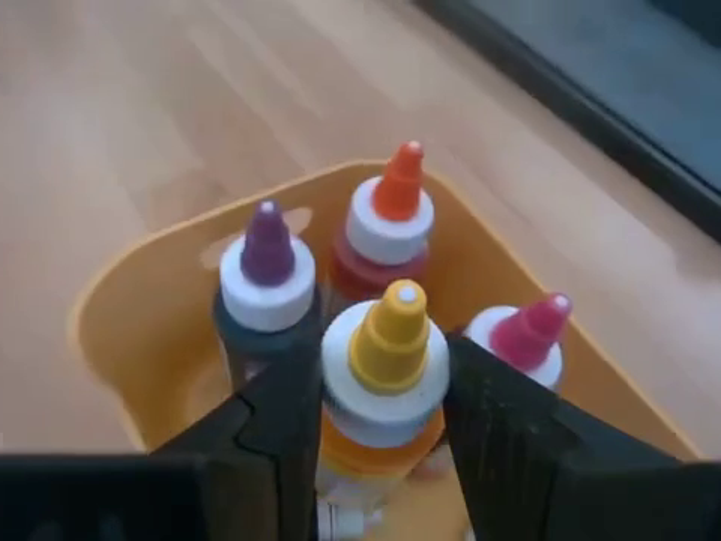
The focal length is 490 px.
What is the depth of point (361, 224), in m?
0.157
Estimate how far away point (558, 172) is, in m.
0.323
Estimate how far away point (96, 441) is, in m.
0.200
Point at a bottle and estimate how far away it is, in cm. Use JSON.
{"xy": [268, 310], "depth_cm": 14.1}
